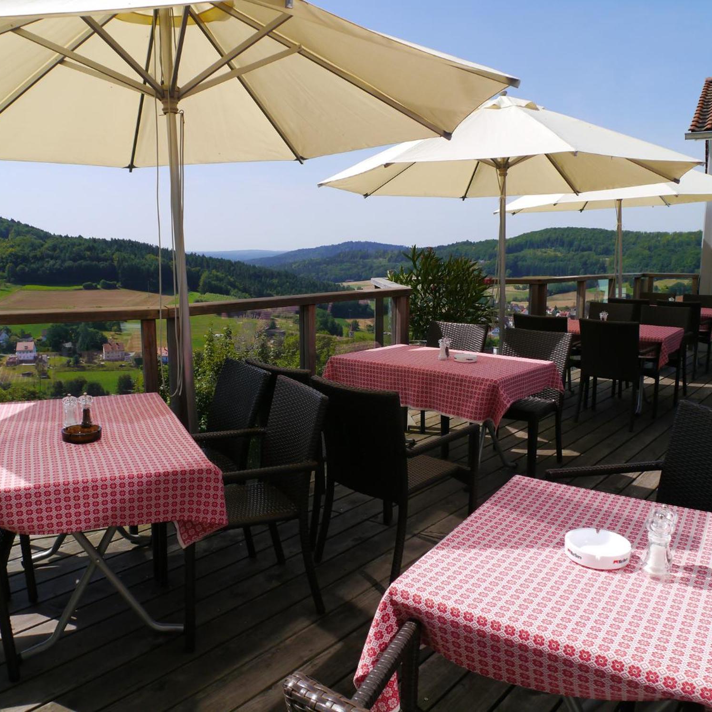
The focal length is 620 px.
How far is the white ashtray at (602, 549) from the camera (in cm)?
154.5
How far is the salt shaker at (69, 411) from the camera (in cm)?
253.9
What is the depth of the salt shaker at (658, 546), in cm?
146.8
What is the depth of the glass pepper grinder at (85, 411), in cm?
253.7
